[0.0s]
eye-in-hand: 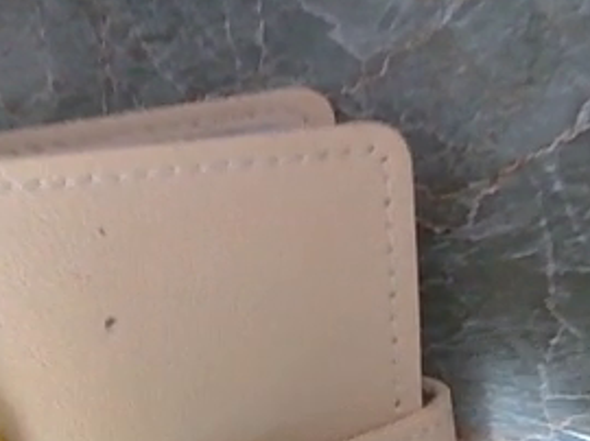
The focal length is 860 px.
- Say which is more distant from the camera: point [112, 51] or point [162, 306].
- Point [112, 51].
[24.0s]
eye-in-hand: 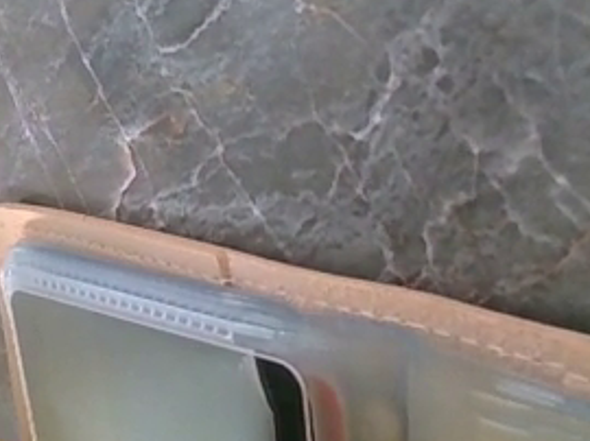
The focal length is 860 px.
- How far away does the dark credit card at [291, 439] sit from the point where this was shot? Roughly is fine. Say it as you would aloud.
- Four inches.
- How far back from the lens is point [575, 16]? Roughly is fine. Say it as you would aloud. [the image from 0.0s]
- Four inches.
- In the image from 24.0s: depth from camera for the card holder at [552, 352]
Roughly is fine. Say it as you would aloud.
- Three inches.
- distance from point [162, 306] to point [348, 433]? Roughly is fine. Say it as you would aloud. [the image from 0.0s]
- One inch.
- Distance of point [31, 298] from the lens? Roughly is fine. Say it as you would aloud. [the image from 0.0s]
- Four inches.
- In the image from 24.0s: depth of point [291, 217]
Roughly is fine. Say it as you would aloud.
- Four inches.
